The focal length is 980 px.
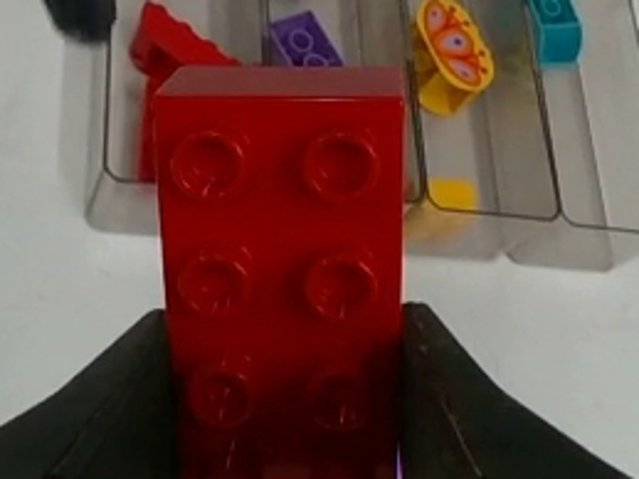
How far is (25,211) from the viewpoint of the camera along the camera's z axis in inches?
18.41

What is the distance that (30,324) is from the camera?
0.45m

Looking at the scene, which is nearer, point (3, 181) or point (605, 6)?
point (3, 181)

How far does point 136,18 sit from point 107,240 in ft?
0.44

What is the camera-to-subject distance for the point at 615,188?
0.59m

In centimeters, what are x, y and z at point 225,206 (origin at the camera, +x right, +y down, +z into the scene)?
(-1.2, -0.4, 12.7)

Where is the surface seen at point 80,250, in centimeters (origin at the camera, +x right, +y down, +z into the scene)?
(-11.5, 0.5, 47.0)

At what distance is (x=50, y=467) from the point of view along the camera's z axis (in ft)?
0.29

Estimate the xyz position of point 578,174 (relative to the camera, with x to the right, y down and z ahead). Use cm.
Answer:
(16.0, -4.1, 60.0)

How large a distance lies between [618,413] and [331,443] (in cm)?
44.3

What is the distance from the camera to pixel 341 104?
4.81 inches

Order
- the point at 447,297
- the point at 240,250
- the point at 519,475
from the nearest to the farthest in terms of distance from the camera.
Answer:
the point at 519,475, the point at 240,250, the point at 447,297

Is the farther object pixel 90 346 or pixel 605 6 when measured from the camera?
pixel 605 6

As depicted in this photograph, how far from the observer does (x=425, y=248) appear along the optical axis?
529mm

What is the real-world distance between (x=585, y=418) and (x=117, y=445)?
0.47 metres

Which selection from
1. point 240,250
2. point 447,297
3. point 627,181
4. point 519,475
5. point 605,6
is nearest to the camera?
point 519,475

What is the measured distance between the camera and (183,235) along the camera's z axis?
0.424 feet

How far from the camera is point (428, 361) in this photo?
4.68 inches

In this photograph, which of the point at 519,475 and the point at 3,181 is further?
the point at 3,181

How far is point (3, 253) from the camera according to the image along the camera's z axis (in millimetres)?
456

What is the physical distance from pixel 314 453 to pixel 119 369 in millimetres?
34

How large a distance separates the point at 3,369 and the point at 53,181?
0.10 metres

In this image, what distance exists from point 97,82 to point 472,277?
0.750 feet
